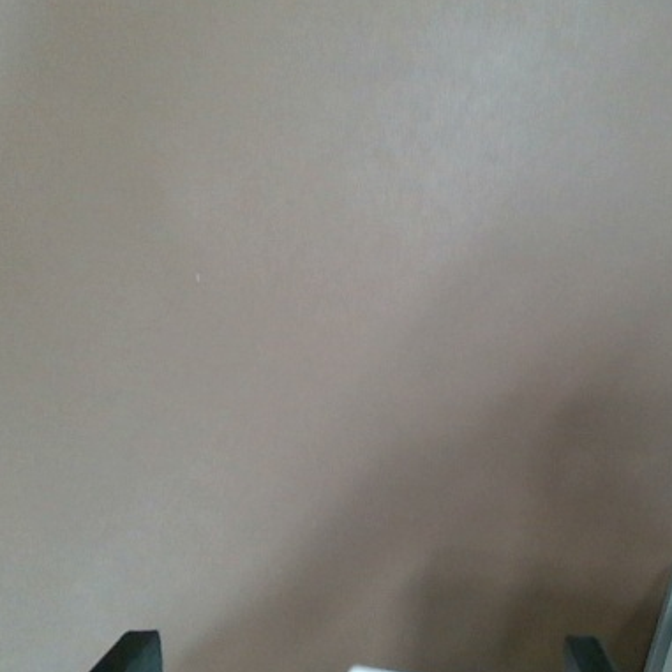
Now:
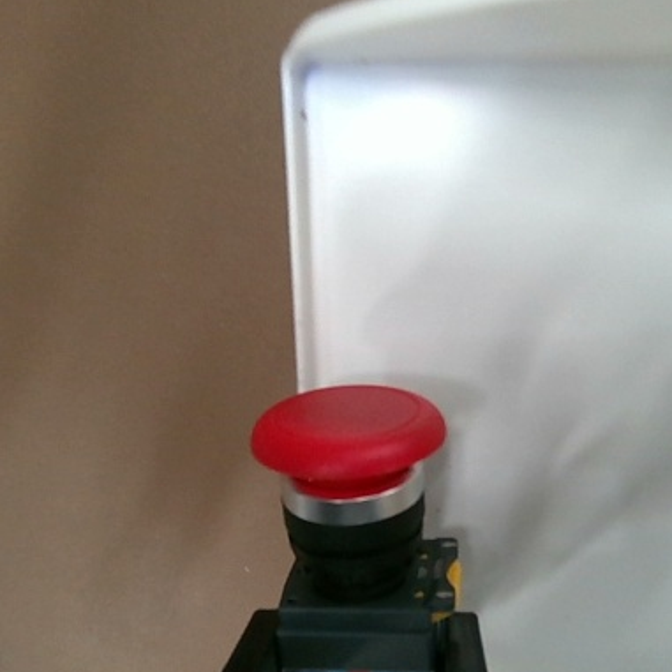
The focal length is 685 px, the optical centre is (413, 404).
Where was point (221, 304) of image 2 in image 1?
[253, 618]
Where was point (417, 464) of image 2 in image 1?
out of view
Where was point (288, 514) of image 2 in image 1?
out of view
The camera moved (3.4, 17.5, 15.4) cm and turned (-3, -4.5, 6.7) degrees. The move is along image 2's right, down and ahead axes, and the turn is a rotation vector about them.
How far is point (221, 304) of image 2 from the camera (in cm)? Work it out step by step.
In image 1: (253, 618)
Lens distortion: small
With the camera's turn undone = (253, 618) rotated by (3, 4.5, -6.7) degrees = (334, 590)
Disparity in y = 590 - 304 = 286 px
Pixels from centre = 590 - 404 = 186 px
Depth = (focal length × move down - pixels from centre × move ahead) / disparity = (685 × 17.5 - 186 × 15.4) / 286 = (11987.5 - 2864.4) / 286 = 9123.1 / 286 = 31.9 cm
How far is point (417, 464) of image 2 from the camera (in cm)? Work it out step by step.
In image 1: out of view, so can't triangulate
Depth by eye ≈ 14.9 cm
